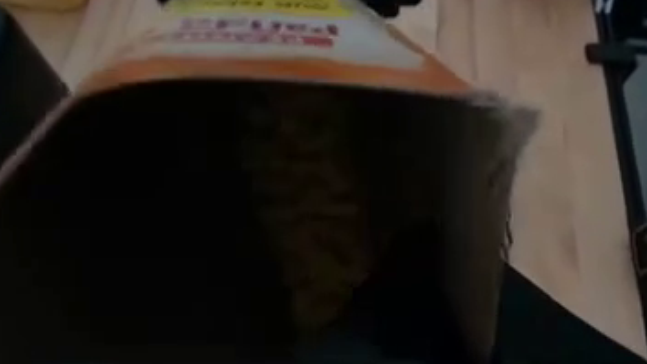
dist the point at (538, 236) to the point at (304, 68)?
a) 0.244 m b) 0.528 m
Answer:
b)
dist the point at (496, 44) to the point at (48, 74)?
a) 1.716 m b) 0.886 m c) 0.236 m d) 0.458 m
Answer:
d)
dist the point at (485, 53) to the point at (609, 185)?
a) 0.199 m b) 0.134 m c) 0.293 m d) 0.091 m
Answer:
a)
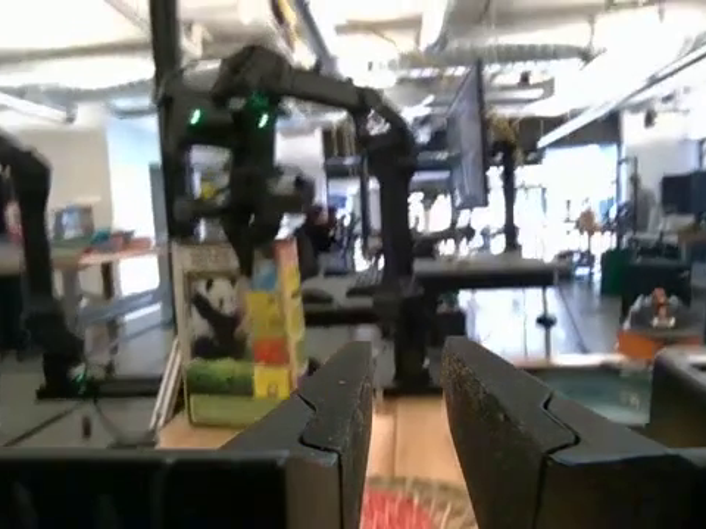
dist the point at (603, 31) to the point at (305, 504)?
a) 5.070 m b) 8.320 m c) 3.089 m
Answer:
a)
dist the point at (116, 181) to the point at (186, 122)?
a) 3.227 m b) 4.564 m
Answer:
b)
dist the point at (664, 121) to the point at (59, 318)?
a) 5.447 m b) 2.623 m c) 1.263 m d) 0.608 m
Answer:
a)
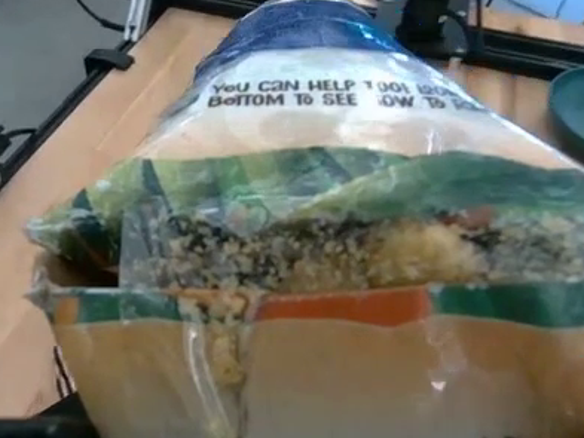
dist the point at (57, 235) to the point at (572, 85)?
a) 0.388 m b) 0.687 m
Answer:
b)
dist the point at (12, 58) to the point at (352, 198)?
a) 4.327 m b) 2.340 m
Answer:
b)
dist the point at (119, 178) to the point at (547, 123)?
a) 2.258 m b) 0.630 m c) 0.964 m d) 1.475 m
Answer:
b)
